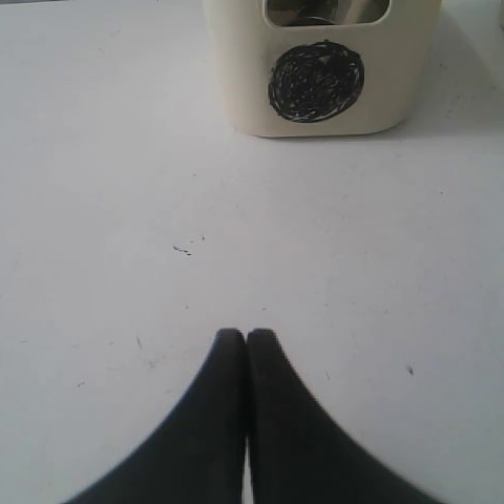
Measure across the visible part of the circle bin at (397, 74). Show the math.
True span ≈ 14.4 cm
Opposite edges: (215, 69), (421, 69)
Span in pixels = 421 - 215 = 206 px
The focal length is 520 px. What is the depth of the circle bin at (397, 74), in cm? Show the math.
Distance from the camera = focal length * true span / span in pixels = 520 * 14.4 / 206 = 36.3 cm
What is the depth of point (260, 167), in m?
0.380
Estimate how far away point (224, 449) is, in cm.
7.1
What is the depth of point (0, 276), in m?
0.310
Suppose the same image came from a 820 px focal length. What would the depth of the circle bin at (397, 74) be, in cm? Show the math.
Distance from the camera = focal length * true span / span in pixels = 820 * 14.4 / 206 = 57.3 cm
